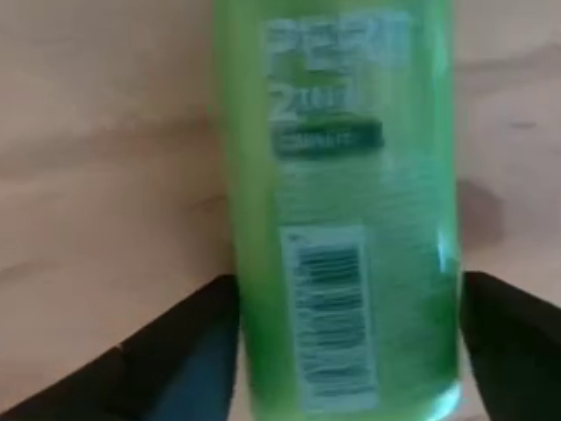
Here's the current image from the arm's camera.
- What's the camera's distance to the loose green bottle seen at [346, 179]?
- Looks like 8.2 cm.
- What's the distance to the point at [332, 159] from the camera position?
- The point at [332, 159] sits about 8.1 cm away.
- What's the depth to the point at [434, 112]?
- Roughly 8.3 cm from the viewpoint.
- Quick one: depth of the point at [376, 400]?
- I'd say 9.0 cm.
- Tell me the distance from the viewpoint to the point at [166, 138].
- 10.2 cm.
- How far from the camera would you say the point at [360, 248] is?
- The point at [360, 248] sits about 8.4 cm away.
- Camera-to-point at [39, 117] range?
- Looks like 9.8 cm.
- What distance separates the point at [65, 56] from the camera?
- The camera is 9.7 cm from the point at [65, 56].
